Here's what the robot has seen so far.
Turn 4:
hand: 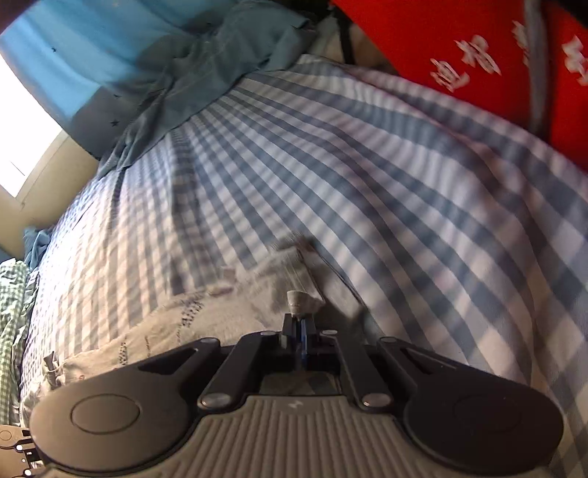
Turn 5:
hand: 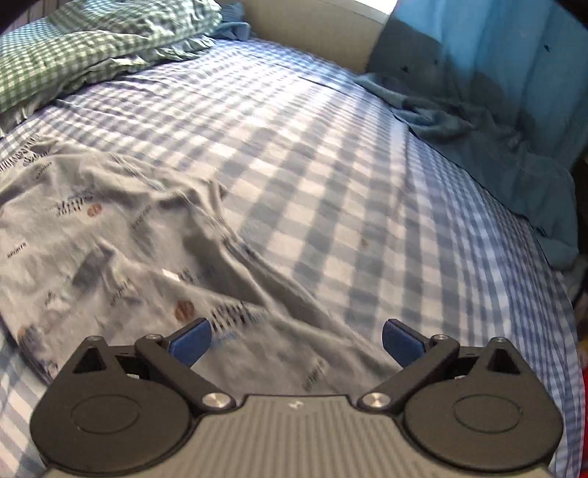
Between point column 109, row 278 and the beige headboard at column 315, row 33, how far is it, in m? 1.065 meters
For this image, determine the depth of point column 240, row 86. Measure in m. 0.469 meters
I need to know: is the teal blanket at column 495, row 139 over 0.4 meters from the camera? Yep
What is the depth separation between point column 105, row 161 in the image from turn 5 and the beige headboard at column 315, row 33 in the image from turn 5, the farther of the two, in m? 0.537 meters
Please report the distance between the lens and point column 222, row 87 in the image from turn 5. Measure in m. 0.449 meters
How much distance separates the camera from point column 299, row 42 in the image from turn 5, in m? 0.811 meters
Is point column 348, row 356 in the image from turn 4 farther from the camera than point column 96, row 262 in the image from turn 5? Nope
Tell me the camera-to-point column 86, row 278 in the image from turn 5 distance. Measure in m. 0.170 meters
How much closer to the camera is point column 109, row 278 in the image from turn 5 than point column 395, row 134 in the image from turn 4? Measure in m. 0.090 meters
